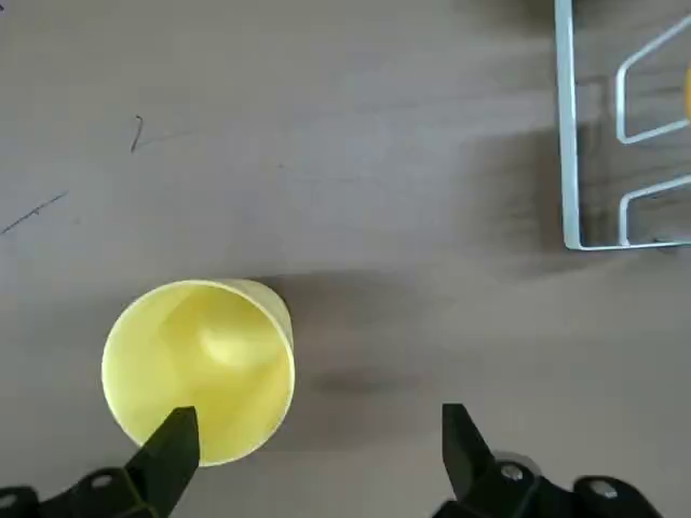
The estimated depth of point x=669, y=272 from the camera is 9.8 inches.
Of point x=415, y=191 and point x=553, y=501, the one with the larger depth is point x=415, y=191.
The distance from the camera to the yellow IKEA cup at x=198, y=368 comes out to 8.8 inches.
